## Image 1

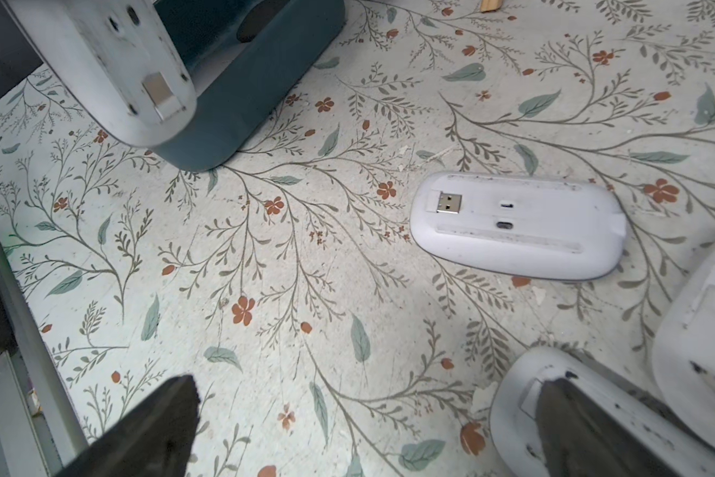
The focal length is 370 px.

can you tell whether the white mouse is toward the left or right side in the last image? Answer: Right.
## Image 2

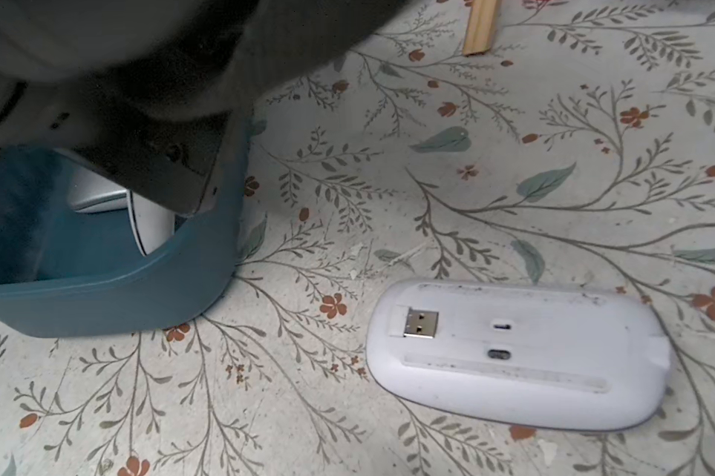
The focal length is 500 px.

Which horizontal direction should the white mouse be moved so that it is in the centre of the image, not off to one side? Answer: Left.
